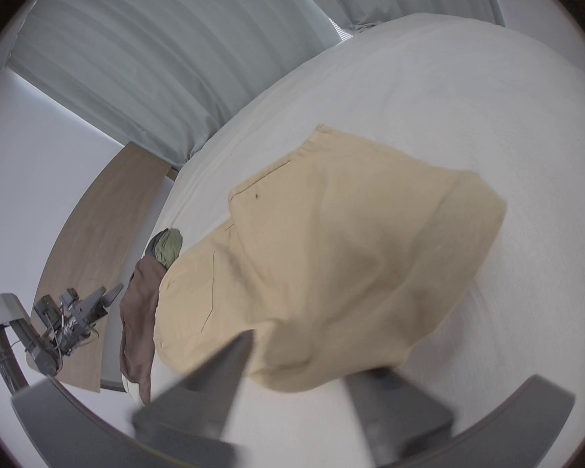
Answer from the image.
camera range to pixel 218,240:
25.7 cm
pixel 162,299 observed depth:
23.8 cm
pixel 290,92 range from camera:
49.5 cm
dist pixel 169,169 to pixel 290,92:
113.9 cm
